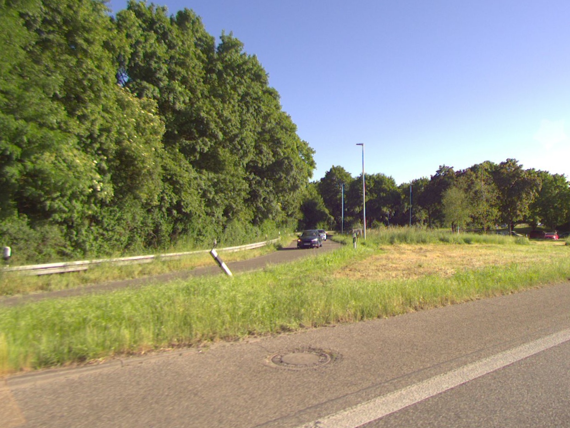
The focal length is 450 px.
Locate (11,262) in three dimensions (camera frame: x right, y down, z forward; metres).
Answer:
(-7.52, 1.30, 13.45)

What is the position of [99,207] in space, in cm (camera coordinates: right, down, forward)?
(-745, -26, 1936)

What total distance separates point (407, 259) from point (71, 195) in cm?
1284

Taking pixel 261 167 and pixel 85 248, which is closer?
pixel 85 248

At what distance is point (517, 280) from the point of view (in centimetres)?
1087

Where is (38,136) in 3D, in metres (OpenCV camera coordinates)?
(-7.86, -2.38, 15.59)

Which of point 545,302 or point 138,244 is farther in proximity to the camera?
point 138,244

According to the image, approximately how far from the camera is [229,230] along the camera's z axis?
3388 cm

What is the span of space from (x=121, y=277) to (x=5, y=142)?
5.44m

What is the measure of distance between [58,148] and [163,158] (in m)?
7.41

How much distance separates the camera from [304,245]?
3656cm

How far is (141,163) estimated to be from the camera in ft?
61.6

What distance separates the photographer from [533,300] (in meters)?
8.78

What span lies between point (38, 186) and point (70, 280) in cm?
378

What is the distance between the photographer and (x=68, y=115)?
1864 centimetres

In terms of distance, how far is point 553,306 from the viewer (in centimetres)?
806

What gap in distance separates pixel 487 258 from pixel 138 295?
16.1 meters

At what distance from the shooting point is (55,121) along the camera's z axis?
648 inches

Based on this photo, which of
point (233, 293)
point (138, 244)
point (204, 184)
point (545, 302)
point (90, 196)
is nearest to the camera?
point (233, 293)

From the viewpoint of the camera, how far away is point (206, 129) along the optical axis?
1070 inches

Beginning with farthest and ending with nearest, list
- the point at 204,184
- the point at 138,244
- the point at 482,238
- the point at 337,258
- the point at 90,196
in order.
the point at 482,238 → the point at 204,184 → the point at 138,244 → the point at 90,196 → the point at 337,258

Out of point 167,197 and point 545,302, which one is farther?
point 167,197

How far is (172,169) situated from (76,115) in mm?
5651
